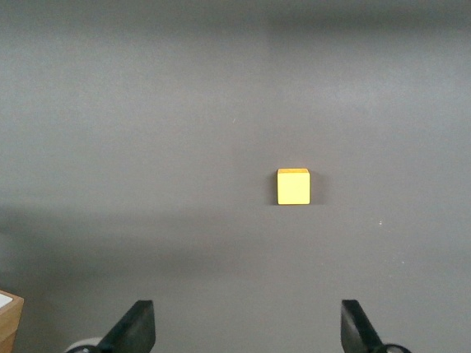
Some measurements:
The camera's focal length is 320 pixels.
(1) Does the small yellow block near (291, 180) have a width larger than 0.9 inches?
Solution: yes
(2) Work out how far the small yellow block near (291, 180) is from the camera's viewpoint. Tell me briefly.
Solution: The small yellow block near (291, 180) sits 20 inches from the camera.
